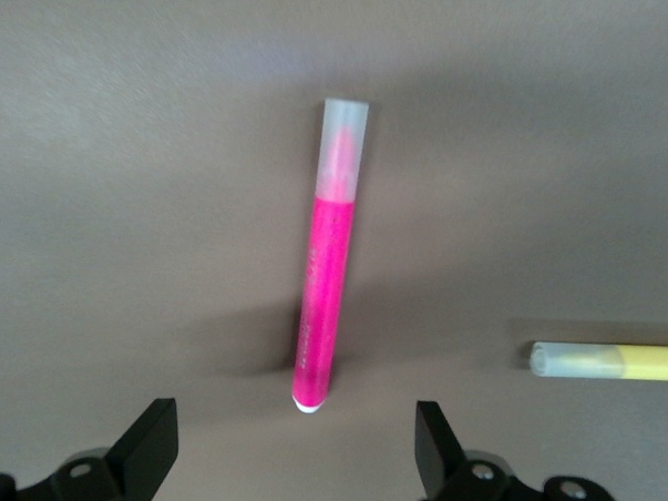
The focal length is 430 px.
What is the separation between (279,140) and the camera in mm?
162

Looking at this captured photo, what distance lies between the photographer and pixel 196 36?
0.490 ft

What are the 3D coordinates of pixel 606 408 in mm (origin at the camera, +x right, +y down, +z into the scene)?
(133, 77, 207)

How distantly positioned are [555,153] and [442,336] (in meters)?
0.088

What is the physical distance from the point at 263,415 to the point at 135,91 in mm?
150

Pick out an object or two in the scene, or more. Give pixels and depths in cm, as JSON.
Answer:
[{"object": "yellow pen", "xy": [609, 361], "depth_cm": 18.9}, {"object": "pink pen", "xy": [329, 305], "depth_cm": 17.3}]

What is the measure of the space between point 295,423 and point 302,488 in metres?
0.042

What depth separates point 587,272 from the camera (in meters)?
0.183

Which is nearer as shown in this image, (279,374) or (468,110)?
(468,110)

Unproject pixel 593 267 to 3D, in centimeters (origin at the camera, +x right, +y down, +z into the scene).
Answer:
(11.0, 0.7, 18.2)

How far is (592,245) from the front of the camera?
17.9cm

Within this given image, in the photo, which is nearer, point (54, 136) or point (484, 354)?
point (54, 136)

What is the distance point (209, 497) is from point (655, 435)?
0.229 m

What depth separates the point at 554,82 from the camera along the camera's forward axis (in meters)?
0.157

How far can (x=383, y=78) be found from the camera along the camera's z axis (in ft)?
0.510

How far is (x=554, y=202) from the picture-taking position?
0.566 feet

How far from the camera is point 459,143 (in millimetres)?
164

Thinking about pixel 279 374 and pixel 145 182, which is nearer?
pixel 145 182
